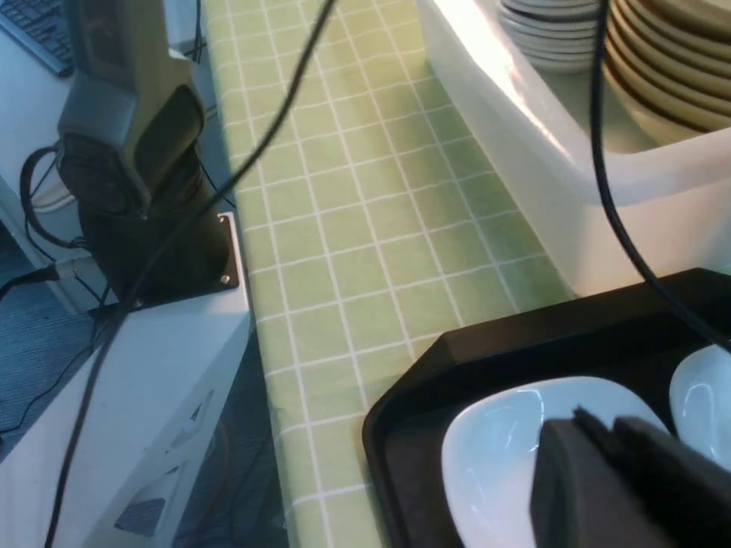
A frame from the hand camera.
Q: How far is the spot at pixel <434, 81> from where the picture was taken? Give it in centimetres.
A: 64.3
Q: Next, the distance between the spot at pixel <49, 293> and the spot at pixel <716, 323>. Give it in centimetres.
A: 137.9
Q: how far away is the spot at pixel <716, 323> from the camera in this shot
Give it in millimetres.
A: 428
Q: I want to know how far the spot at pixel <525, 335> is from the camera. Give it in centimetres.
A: 41.9
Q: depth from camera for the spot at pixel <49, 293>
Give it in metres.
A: 1.475
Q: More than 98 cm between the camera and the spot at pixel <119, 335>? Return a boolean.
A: false
